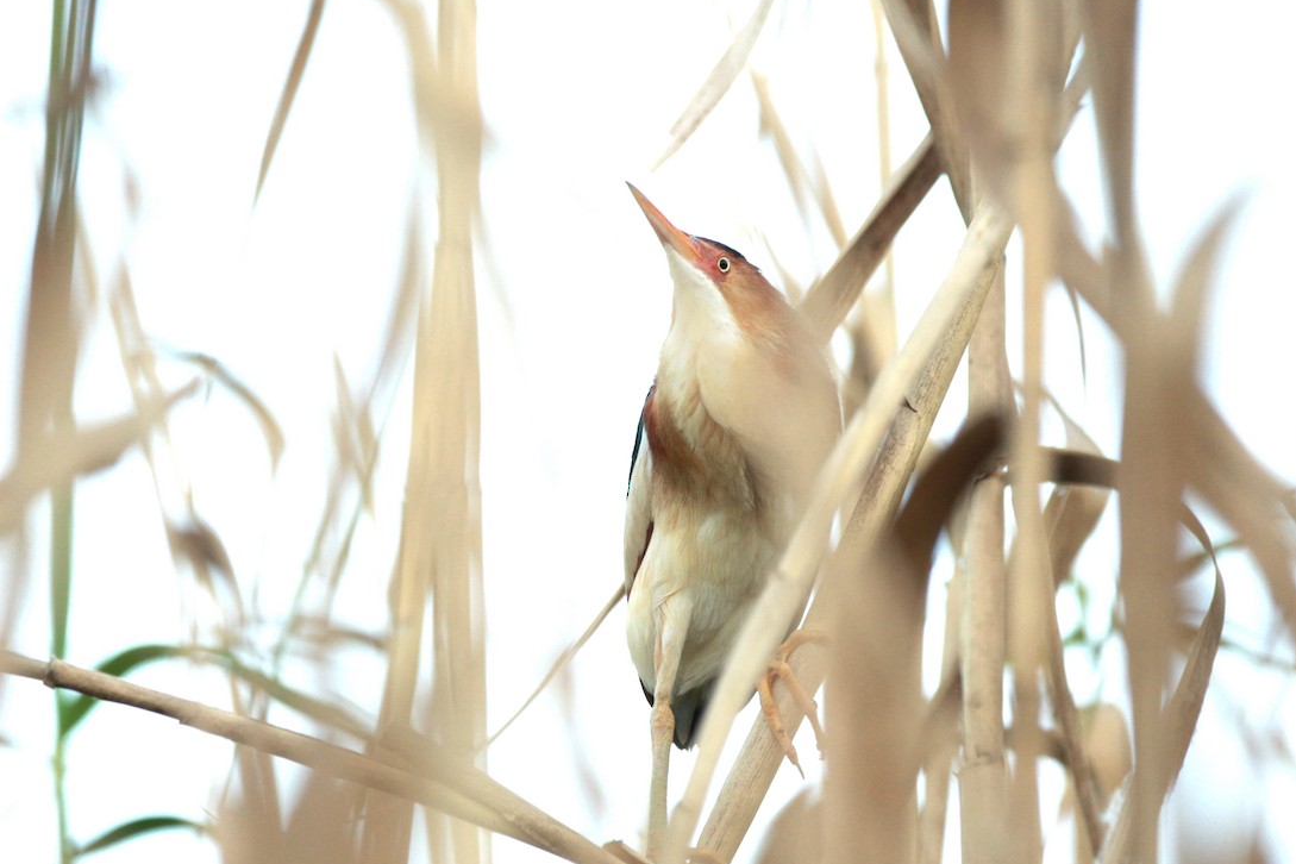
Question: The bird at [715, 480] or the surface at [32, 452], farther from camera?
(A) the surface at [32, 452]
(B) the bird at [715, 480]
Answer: B

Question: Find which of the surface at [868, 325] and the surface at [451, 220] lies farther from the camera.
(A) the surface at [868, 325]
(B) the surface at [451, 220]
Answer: A

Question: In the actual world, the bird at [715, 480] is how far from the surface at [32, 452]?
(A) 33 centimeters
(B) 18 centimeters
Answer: A

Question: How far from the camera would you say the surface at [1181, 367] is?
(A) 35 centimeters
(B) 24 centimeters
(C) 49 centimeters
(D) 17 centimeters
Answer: A

